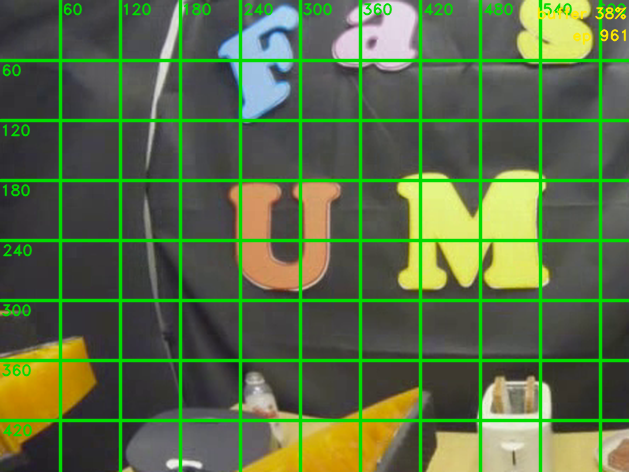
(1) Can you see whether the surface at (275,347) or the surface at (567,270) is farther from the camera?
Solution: surface at (275,347)
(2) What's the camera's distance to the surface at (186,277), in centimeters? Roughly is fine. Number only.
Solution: 130
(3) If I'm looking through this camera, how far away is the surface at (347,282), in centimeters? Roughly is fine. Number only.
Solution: 117
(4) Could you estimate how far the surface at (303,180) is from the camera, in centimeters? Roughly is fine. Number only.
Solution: 120
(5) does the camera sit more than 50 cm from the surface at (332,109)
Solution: Yes
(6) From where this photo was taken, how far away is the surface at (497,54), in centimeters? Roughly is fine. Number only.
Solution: 103
